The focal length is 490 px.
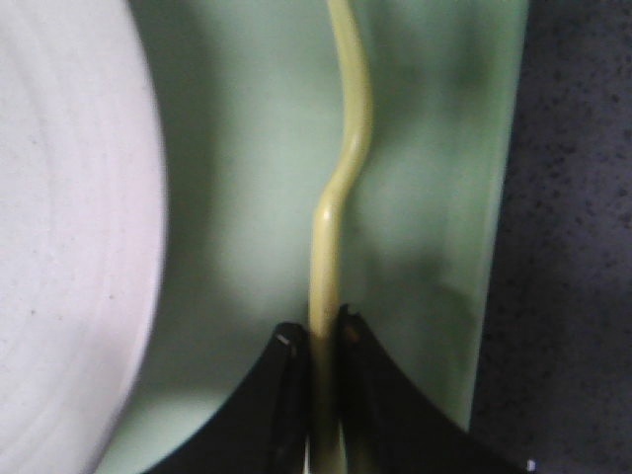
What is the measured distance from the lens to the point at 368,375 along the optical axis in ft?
0.28

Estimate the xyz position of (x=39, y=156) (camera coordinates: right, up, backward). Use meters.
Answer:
(-0.073, 0.019, -0.131)

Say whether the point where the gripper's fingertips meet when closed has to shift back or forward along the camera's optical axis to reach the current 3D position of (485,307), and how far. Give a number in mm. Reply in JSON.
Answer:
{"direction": "forward", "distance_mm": 19}

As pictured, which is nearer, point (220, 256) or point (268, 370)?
point (268, 370)

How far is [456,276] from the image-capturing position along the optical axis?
131mm

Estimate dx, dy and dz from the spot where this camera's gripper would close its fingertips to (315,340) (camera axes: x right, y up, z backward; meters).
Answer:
(-0.002, 0.005, 0.003)

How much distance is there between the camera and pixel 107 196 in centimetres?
12.5

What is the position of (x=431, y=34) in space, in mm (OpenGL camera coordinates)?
(31, 50, -128)

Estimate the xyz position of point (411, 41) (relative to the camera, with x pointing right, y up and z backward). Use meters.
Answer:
(0.026, 0.048, -0.128)

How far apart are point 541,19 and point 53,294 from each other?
14.8 centimetres

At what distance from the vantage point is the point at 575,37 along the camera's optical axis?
13.0 centimetres

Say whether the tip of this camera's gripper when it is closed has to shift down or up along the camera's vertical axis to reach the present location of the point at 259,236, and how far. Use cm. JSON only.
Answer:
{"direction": "up", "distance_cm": 2.9}

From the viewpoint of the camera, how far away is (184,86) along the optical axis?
0.428ft

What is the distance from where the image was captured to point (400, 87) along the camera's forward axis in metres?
0.13

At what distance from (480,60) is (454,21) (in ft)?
0.04

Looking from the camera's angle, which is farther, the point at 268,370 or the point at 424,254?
the point at 424,254

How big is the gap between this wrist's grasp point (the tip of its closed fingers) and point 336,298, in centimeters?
1.5

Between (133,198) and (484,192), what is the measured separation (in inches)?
3.46

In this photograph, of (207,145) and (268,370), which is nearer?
(268,370)

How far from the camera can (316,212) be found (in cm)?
12.3

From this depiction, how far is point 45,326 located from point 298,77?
0.310 ft

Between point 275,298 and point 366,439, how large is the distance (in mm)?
59

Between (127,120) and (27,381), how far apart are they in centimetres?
7.5

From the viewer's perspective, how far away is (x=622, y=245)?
133mm

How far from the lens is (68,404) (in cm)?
12.4
